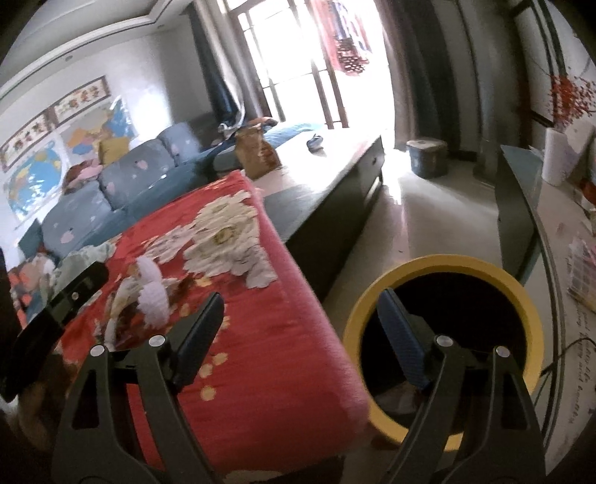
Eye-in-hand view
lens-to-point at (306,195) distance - 80 cm.
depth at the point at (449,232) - 101 cm.
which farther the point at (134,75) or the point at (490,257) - The point at (134,75).
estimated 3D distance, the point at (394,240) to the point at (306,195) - 57 cm.
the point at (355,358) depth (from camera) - 22 cm.
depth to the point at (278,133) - 180 cm.
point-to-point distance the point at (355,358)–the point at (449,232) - 107 cm.
